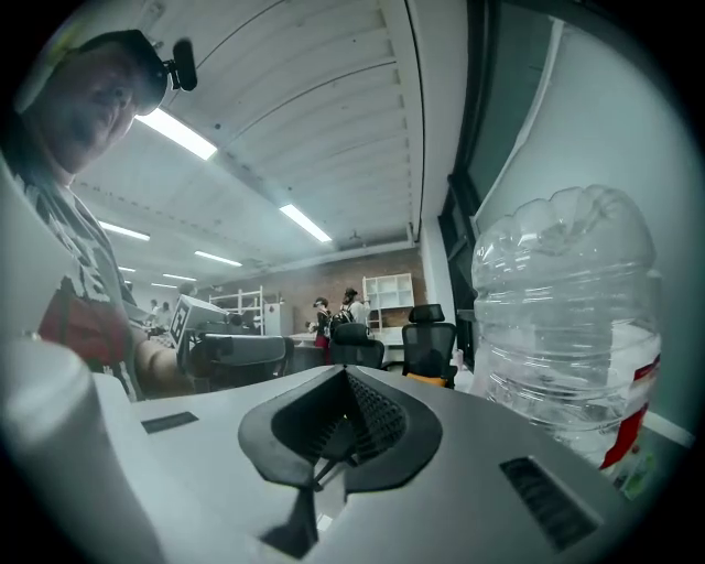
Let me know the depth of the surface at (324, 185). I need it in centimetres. Roughly 200.1 centimetres.
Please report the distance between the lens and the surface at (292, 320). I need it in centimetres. That's 393.4 centimetres.
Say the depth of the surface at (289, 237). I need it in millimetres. Maybe 3214 millimetres.
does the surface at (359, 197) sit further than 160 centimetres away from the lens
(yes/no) yes
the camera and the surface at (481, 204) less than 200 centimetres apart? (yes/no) yes
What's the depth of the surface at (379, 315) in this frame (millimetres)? Estimated at 3380 millimetres.
